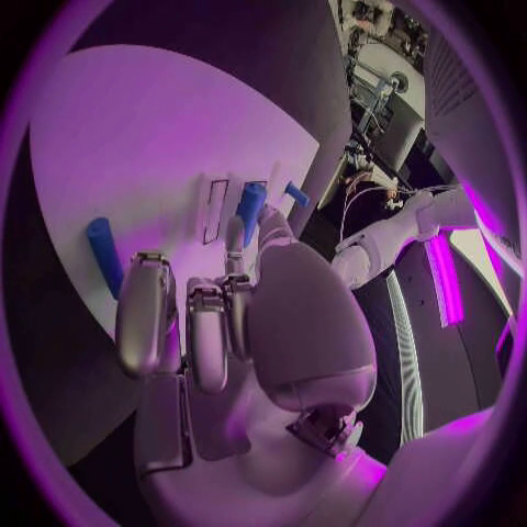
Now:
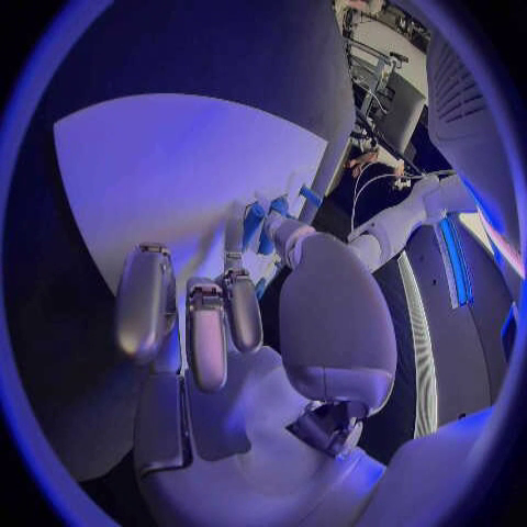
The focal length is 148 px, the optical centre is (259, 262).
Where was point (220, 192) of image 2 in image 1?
[185, 158]
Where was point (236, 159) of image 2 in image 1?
[207, 125]
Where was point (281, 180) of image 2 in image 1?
[264, 168]
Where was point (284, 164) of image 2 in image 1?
[268, 150]
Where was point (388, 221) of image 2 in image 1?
[378, 233]
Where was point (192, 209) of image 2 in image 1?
[151, 169]
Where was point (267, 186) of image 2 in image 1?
[246, 168]
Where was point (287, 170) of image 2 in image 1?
[271, 158]
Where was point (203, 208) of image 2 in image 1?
[165, 171]
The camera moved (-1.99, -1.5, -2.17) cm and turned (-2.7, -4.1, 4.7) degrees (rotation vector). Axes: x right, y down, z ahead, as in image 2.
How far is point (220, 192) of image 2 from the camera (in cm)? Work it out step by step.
In image 1: (185, 158)
Lens distortion: too large to triangulate
Depth by eye ≈ 11.2 cm
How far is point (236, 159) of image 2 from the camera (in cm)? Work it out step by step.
In image 1: (207, 125)
Lens distortion: too large to triangulate
Depth by eye ≈ 10.8 cm
